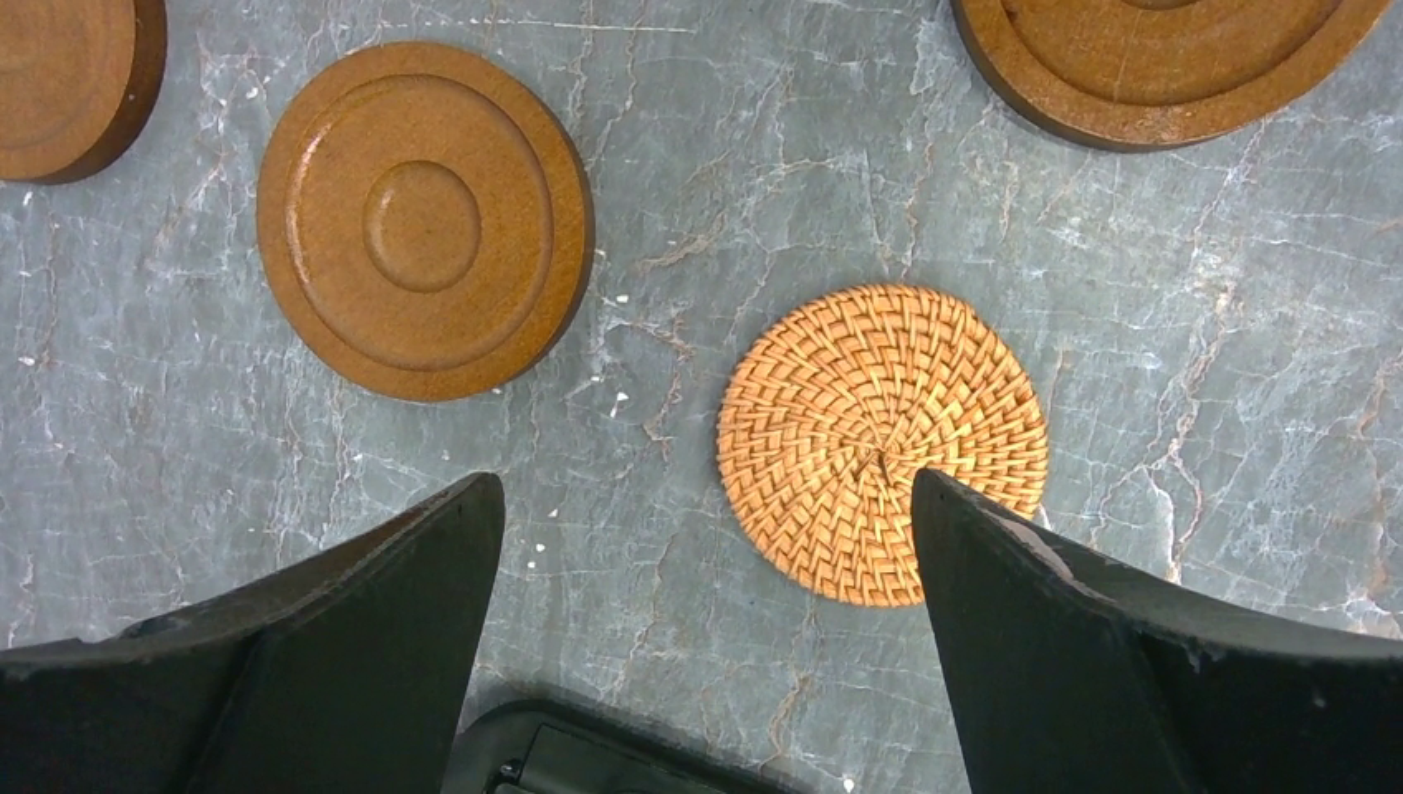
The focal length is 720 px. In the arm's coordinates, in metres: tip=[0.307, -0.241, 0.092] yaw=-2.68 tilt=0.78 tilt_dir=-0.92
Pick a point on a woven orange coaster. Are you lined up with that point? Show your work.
Woven orange coaster: pixel (881, 444)
Where the gripper would land if lowered straight down: (751, 430)
Error right in the image: about 0.038 m
Error up in the image: about -0.003 m
Image right, in the arm's axes = (cos(yaw), sin(yaw)) = (cos(-2.68), sin(-2.68)) = (-0.895, -0.445)
Image up, in the arm's axes = (-sin(yaw), cos(yaw)) = (0.445, -0.895)
Move = error right * image right + error up * image up = 0.038 * (-0.895, -0.445) + (-0.003) * (0.445, -0.895) = (-0.035, -0.014) m
New position = tip + move = (0.307, -0.241) + (-0.035, -0.014) = (0.272, -0.255) m
Length of the move = sqrt((-0.035)^2 + (-0.014)^2) = 0.038 m
Lined up (within 0.02 m)? 0.038 >= 0.02, so no
